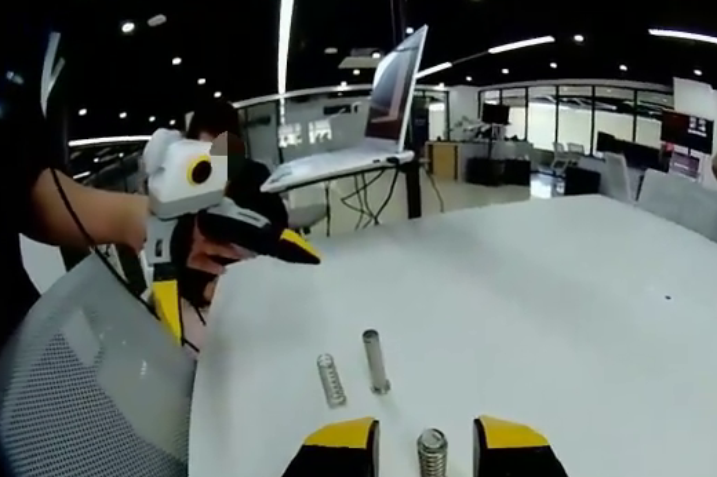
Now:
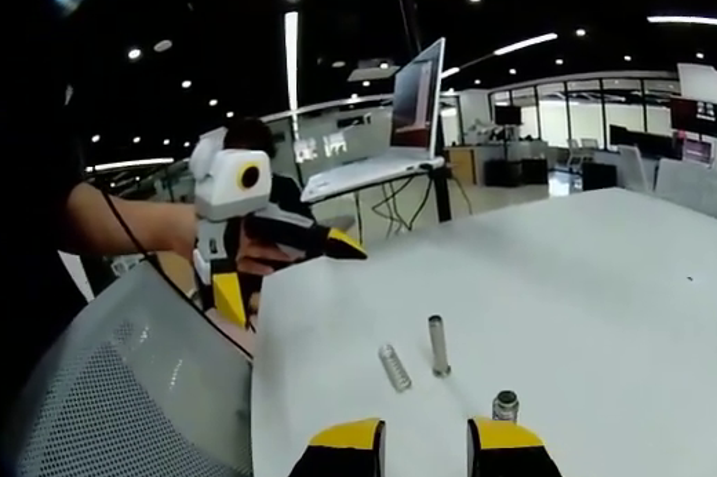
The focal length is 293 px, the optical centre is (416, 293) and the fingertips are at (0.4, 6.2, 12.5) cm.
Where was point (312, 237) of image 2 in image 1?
[265, 238]
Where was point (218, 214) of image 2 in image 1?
[167, 211]
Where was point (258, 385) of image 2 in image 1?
[202, 384]
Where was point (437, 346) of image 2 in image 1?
[374, 363]
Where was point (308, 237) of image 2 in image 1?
[260, 238]
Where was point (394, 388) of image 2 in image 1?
[328, 404]
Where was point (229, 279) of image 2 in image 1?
[167, 286]
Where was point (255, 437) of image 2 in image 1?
[194, 437]
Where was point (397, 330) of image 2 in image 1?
[344, 337]
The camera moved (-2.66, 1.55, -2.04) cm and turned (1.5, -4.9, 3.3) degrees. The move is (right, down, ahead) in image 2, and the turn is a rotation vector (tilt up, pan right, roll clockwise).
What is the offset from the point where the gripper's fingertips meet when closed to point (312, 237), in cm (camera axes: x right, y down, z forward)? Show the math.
Match in image 1: (265, 238)
Lens distortion: too large to triangulate
Depth by eye ≈ 26.5 cm
Right of the camera ≈ -10.0 cm
Down from the camera ≈ -5.4 cm
From the fingertips = (right, down, depth) - fingertips = (-10.0, -5.4, 26.5) - (0.4, 6.2, 12.5) = (-10.4, -11.6, 14.0) cm
Would closing now pinch that exact spot? no
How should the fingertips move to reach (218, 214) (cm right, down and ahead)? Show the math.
Match in image 1: (167, 211)
Lens distortion: too large to triangulate
Depth by eye ≈ 19.1 cm
Right of the camera ≈ -16.0 cm
Down from the camera ≈ -6.4 cm
From the fingertips = (right, down, depth) - fingertips = (-16.0, -6.4, 19.1) - (0.4, 6.2, 12.5) = (-16.4, -12.6, 6.6) cm
Would closing now pinch that exact spot? no
